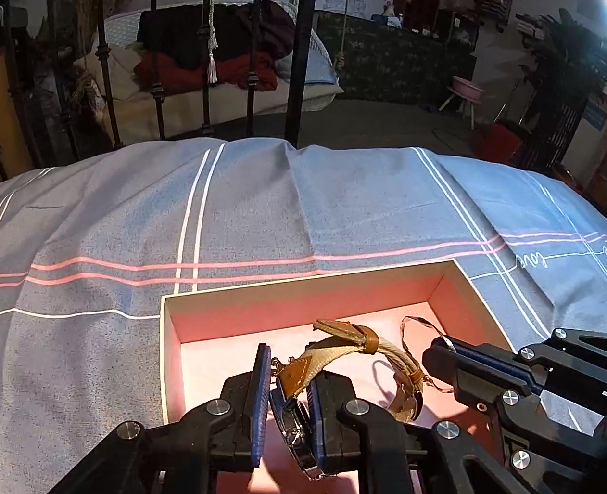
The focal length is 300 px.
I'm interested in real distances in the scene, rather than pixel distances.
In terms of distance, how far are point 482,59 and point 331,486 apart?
3.515m

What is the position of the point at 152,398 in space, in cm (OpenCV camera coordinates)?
(-8.5, 8.4, 13.5)

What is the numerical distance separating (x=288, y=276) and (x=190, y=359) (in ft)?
0.309

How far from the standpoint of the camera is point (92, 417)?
11.4cm

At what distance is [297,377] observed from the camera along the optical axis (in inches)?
3.68

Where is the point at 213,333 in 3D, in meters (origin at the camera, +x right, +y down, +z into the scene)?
(-0.055, 0.053, 0.171)

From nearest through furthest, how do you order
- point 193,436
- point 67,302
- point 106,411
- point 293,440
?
point 193,436, point 293,440, point 106,411, point 67,302

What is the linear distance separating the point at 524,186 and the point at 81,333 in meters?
0.647

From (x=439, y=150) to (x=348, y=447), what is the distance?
6.596 feet

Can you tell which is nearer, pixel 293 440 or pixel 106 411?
pixel 293 440

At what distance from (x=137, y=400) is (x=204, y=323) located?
62 millimetres

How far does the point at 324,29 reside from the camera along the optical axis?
5.618 ft

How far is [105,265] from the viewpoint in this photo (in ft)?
0.620

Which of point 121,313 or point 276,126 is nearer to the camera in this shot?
point 121,313

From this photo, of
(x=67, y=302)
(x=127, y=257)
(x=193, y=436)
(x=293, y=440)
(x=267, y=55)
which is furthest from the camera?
(x=267, y=55)

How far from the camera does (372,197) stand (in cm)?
30.9

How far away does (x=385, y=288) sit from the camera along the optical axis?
19.3 cm

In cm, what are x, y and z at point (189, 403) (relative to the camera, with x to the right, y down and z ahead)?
(-6.5, 8.8, 14.3)

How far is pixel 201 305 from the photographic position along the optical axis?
0.499ft

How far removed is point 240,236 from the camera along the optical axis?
24.2 cm

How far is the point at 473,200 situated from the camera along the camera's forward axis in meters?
0.337

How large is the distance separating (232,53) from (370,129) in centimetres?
101.9

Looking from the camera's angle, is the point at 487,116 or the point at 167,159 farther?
the point at 487,116
